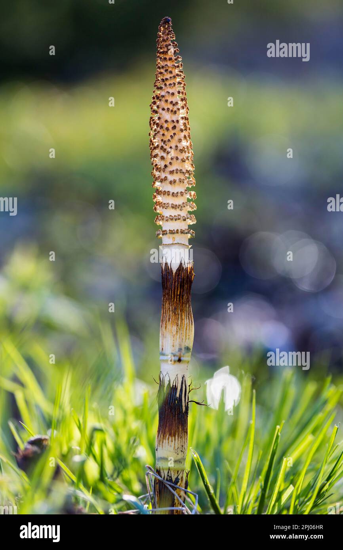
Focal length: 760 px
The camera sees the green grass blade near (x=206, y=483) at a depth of 29.2 cm.
